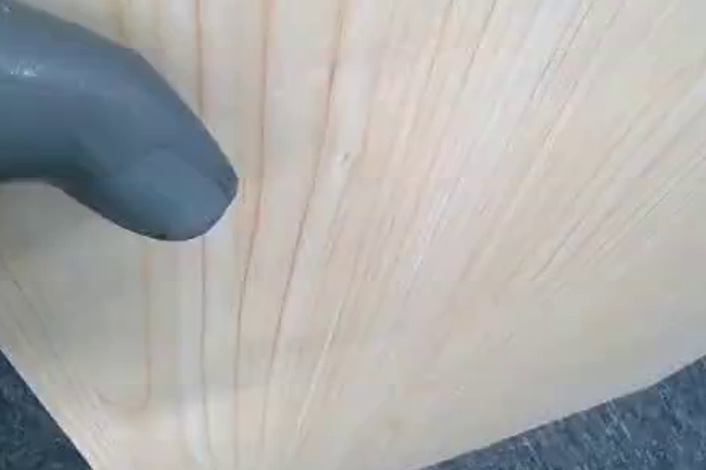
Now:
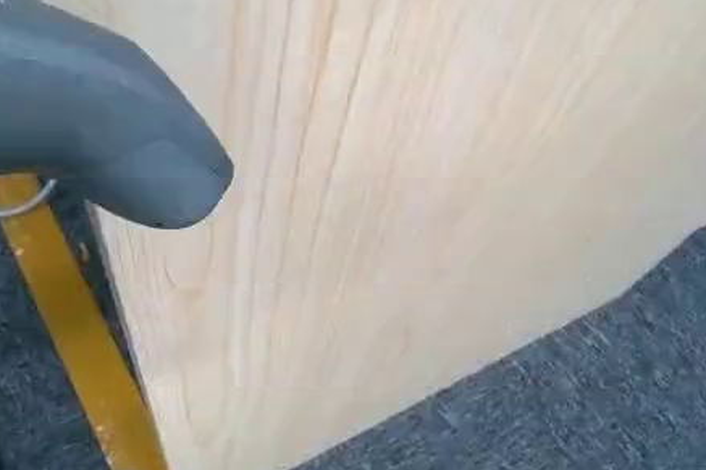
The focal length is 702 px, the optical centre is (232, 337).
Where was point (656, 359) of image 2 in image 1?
[679, 460]
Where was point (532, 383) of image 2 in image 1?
[541, 466]
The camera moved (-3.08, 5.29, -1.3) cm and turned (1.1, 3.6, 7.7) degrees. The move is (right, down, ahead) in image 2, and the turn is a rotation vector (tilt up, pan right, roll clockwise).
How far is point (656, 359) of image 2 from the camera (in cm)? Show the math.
In image 1: (679, 460)
Lens distortion: small
Without the rotation = (679, 460) rotated by (-1.1, -3.6, -7.7) degrees = (633, 413)
Shift in y = 413 - 359 = 54 px
Pixels from centre = 413 - 337 = 76 px
Depth = (focal length * move down - pixels from centre * move ahead) / shift = (702 * 5.29 - 76 * (-1.3)) / 54 = (3713.58 - (-98.8)) / 54 = 3812.38 / 54 = 70.6 cm
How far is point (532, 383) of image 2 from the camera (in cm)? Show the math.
In image 1: (541, 466)
Lens distortion: small
Without the rotation = (541, 466) rotated by (-1.1, -3.6, -7.7) degrees = (506, 438)
Shift in y = 438 - 383 = 55 px
Pixels from centre = 438 - 337 = 101 px
Depth = (focal length * move down - pixels from centre * move ahead) / shift = (702 * 5.29 - 101 * (-1.3)) / 55 = (3713.58 - (-131.3)) / 55 = 3844.88 / 55 = 69.9 cm
